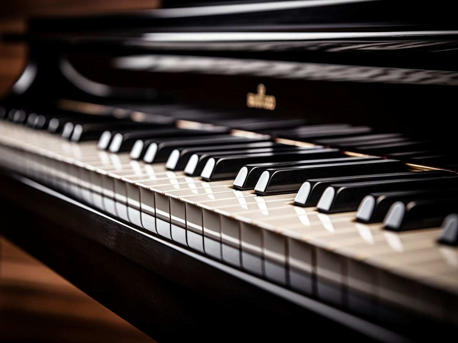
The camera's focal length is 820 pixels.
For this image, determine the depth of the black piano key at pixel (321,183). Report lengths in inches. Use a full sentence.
The black piano key at pixel (321,183) is at a depth of 16 in.
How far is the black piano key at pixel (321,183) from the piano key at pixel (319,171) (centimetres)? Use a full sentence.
As the crow flies, the black piano key at pixel (321,183) to the piano key at pixel (319,171) is 4 cm.
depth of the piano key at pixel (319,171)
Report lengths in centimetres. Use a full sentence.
The z-distance from the camera to the piano key at pixel (319,171) is 45 cm.
